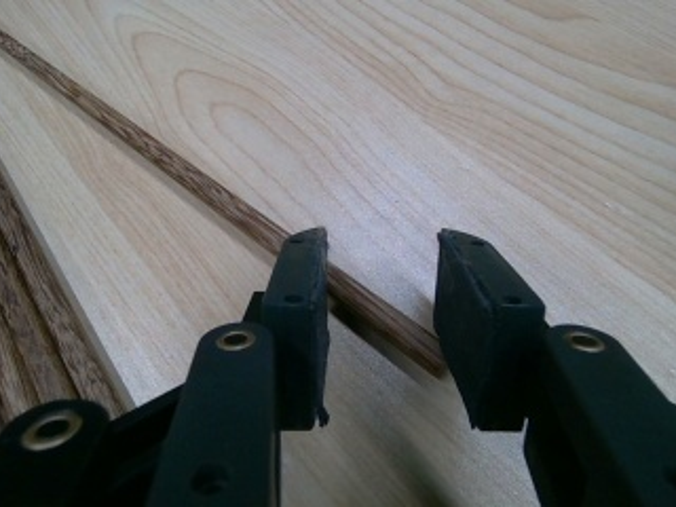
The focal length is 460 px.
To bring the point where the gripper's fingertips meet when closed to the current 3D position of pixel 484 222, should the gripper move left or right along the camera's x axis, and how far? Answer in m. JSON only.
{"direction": "right", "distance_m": 0.029}

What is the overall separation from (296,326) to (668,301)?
0.095 m

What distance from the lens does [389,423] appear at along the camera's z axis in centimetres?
9.8

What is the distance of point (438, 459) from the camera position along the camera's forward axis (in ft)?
0.307

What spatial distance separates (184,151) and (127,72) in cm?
4.5

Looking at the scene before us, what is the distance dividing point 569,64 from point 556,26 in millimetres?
21

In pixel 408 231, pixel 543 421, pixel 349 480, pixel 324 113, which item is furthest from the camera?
pixel 324 113

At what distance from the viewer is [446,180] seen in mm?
130

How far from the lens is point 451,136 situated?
0.454ft

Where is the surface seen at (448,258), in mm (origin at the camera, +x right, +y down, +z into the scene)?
(21, 1, 87)

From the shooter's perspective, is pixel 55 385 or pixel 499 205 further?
pixel 499 205

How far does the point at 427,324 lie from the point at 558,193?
0.055 meters

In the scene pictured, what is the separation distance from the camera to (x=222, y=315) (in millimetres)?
112

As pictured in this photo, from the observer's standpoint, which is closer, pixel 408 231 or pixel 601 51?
pixel 408 231

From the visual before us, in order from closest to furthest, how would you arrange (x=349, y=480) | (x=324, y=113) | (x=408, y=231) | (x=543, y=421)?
(x=543, y=421), (x=349, y=480), (x=408, y=231), (x=324, y=113)

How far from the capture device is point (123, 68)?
15.9cm

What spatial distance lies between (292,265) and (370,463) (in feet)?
0.148

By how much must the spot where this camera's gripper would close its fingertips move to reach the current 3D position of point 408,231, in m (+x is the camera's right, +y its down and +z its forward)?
(0.008, -0.012, 0.010)

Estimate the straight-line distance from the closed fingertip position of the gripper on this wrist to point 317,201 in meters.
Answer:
0.031

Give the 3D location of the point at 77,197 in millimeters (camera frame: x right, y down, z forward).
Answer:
(-74, -16, 131)

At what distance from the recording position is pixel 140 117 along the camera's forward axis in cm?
14.7

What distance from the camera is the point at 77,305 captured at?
114mm

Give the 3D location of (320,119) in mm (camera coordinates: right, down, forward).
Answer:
(-6, -42, 144)

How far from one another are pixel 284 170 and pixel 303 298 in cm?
7.0

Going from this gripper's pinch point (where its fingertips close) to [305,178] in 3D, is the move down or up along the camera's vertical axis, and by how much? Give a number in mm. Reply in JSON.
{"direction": "up", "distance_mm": 28}

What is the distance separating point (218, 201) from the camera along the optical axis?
5.08 inches

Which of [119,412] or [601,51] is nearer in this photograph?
[119,412]
